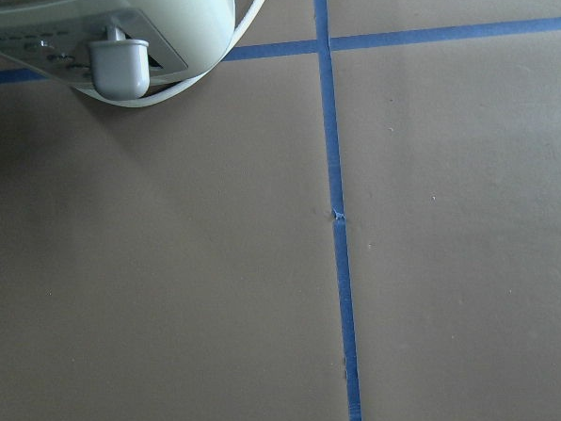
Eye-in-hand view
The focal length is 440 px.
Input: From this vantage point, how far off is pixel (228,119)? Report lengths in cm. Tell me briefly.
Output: About 34.3 cm from the camera.
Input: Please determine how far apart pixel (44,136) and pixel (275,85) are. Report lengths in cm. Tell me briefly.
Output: The distance is about 18.5 cm.
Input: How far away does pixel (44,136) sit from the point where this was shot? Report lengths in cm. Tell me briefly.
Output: Depth: 34.4 cm.
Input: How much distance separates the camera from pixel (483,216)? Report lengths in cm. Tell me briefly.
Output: Roughly 34.5 cm.
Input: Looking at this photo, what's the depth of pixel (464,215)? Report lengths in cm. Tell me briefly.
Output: It's about 34.5 cm away.
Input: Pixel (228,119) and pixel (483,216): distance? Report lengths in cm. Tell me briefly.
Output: Straight line: 21.6 cm.
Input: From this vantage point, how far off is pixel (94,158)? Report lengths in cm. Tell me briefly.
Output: About 34.5 cm.
